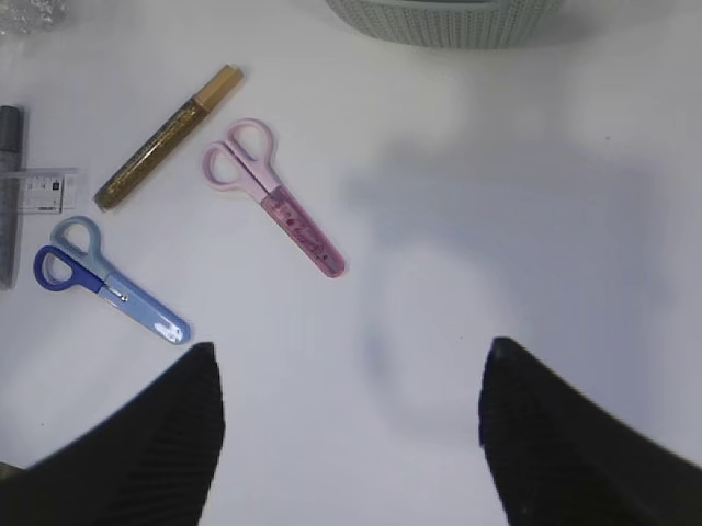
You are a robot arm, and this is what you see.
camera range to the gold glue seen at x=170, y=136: 35.8 centimeters.
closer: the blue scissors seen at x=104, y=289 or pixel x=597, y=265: Pixel x=597, y=265.
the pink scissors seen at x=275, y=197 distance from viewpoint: 34.6 centimeters.
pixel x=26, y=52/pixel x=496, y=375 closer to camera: Pixel x=496, y=375.
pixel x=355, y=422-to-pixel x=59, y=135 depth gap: 6.1 centimeters.
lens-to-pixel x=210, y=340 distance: 35.1 centimeters.
